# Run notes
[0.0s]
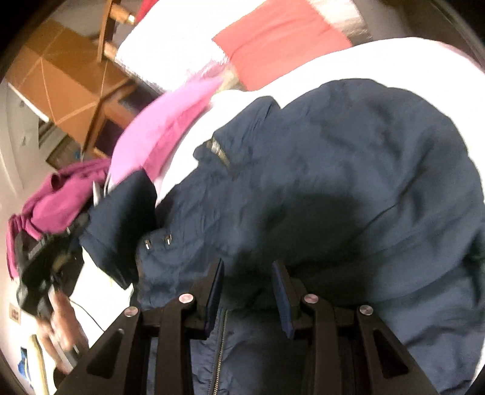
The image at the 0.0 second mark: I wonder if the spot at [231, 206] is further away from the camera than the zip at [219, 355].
Yes
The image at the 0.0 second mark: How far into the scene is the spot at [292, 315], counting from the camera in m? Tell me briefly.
Its depth is about 0.071 m.
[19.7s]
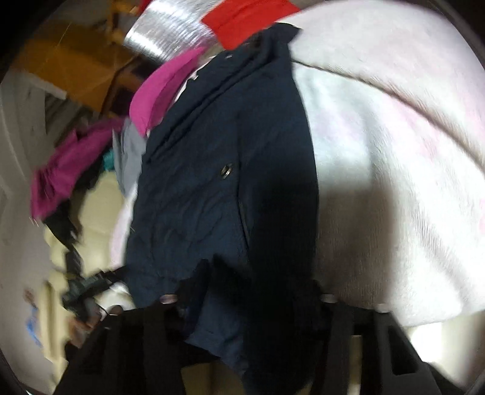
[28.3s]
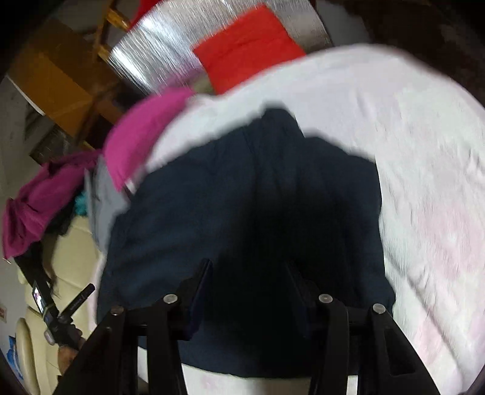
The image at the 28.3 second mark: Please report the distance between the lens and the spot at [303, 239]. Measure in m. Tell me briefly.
Depth: 0.139 m.
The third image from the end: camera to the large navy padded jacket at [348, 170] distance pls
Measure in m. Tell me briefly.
The depth is 0.133 m.
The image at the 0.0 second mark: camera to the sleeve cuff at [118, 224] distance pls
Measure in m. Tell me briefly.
Looks like 0.223 m.
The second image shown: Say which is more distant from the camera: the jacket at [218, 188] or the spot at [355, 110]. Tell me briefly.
The jacket at [218, 188] is the farther one.
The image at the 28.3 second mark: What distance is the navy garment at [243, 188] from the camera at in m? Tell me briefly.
That's 0.188 m.
